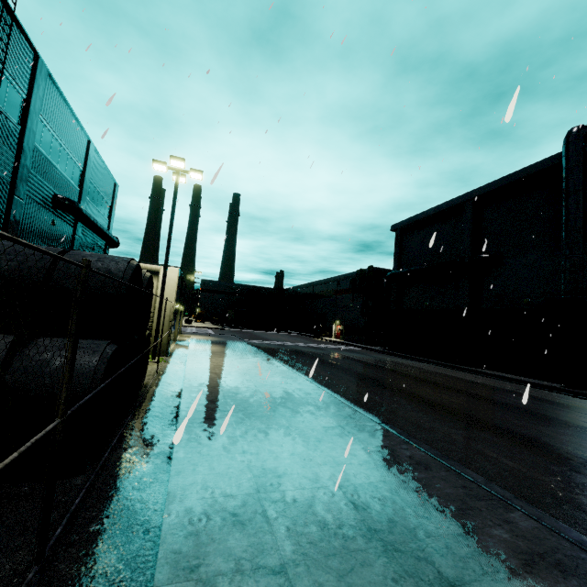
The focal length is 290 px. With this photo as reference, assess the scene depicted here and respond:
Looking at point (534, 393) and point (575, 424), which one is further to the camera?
point (534, 393)

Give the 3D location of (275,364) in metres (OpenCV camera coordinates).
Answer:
(-0.99, 3.93, 16.23)

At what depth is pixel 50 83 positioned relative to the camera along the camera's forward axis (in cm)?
1692

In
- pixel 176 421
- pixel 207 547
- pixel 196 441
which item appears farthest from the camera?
pixel 176 421

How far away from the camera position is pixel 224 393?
30.6 feet

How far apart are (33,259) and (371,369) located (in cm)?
1837

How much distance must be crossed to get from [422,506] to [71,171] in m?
27.2

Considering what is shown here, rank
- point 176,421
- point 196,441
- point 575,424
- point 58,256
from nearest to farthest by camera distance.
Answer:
point 58,256 → point 196,441 → point 176,421 → point 575,424

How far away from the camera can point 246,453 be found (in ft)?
17.8

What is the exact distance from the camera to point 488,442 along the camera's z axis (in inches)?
312

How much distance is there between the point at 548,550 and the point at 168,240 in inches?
627

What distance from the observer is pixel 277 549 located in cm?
324

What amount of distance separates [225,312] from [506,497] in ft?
248

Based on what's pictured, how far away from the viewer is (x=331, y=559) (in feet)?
10.4

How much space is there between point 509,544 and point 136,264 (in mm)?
7727

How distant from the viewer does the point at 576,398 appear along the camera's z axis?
15789mm

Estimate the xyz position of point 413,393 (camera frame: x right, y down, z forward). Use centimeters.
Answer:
(545, 453, 1336)

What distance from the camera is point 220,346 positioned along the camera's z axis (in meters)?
22.8

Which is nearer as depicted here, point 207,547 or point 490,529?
point 207,547

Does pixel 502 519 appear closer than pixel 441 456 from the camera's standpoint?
Yes

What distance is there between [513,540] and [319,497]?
2.48 metres

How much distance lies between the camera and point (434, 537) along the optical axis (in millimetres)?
3668

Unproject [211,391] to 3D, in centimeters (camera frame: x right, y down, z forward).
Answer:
(-266, 317, 952)
